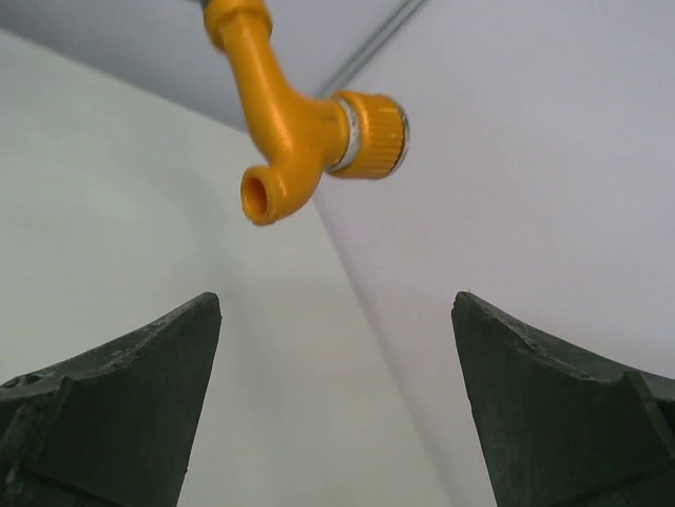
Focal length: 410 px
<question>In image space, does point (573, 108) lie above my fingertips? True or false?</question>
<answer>true</answer>
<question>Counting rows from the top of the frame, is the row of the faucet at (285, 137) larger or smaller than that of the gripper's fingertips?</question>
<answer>smaller</answer>
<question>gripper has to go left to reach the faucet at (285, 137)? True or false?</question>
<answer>true</answer>
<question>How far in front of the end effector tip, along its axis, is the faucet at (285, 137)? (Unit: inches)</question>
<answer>1.8</answer>
